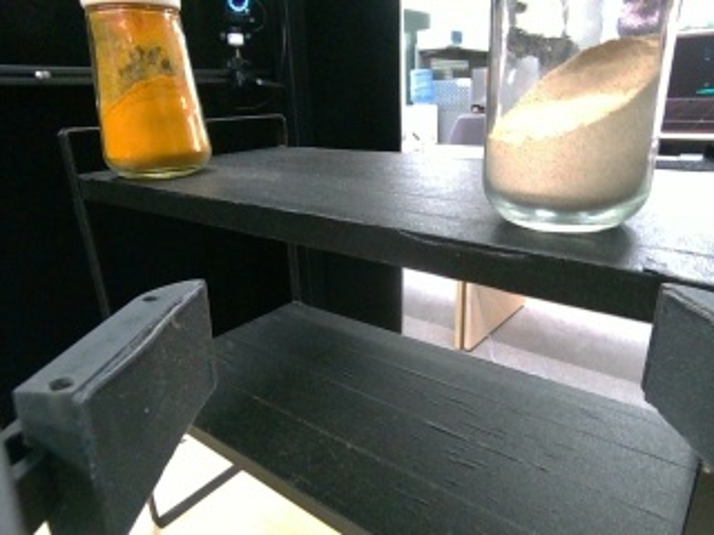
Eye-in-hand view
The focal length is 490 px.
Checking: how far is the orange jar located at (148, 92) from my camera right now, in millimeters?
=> Approximately 260 millimeters.
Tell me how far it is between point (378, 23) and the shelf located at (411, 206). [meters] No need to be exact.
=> Approximately 1.57 meters.
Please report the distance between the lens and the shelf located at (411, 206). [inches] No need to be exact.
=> Approximately 7 inches.
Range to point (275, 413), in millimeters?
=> Approximately 305 millimeters.
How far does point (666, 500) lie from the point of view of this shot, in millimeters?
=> Approximately 223 millimeters.
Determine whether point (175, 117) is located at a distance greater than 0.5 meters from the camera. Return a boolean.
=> False
